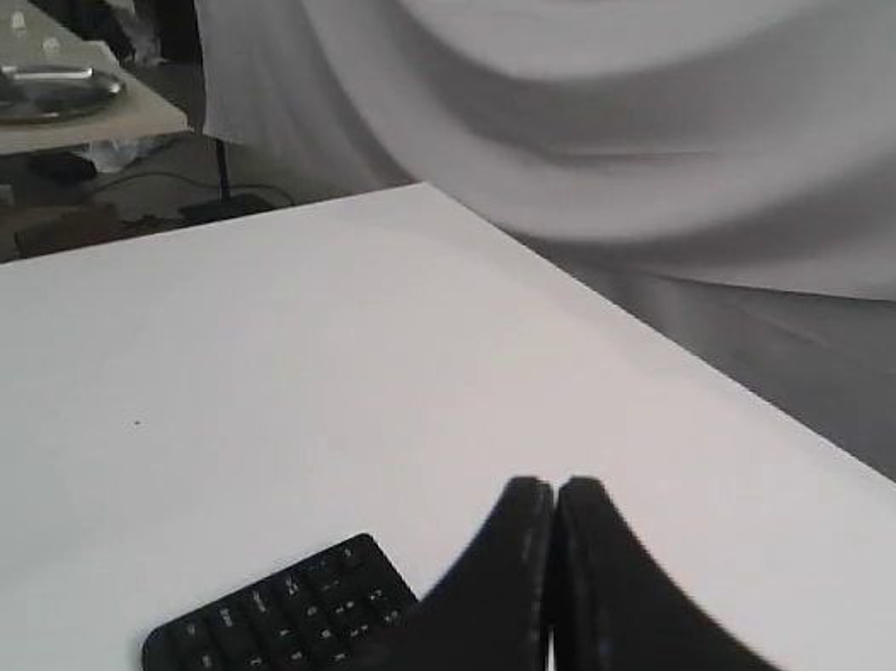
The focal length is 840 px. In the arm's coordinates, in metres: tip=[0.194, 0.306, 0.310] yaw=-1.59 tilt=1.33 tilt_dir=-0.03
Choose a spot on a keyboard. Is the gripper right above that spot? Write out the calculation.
Keyboard: at (259, 644)
Where the gripper would land: below the image
Offset right in the image ≈ -0.134 m
Offset up in the image ≈ 0.216 m
Image right, in the arm's axes = (cos(yaw), sin(yaw)) = (cos(-1.59), sin(-1.59)) = (-0.019, -1.000)
Image up, in the arm's axes = (-sin(yaw), cos(yaw)) = (1.000, -0.019)
Move = offset right · image right + offset up · image up = -0.134 · (-0.019, -1.000) + 0.216 · (1.000, -0.019) = (0.219, 0.130) m
Goal = tip + move = (0.194, 0.306) + (0.219, 0.130) = (0.413, 0.436) m
Distance to move = √(0.219² + 0.130²) = 0.255 m
Lined up (within 0.02 m)? 0.255 ≥ 0.02, so no
